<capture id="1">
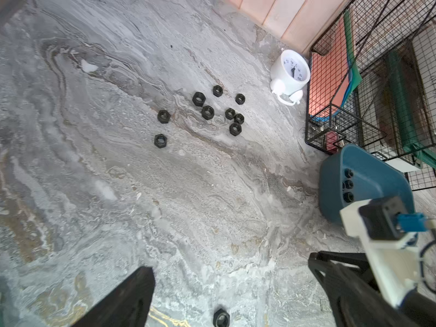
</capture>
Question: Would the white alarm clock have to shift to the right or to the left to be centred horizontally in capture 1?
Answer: Left

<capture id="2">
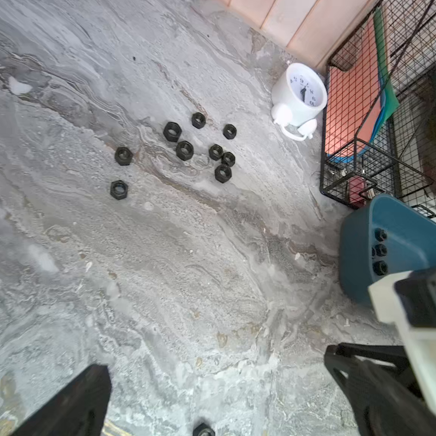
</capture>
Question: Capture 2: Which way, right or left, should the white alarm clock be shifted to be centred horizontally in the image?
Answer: Left

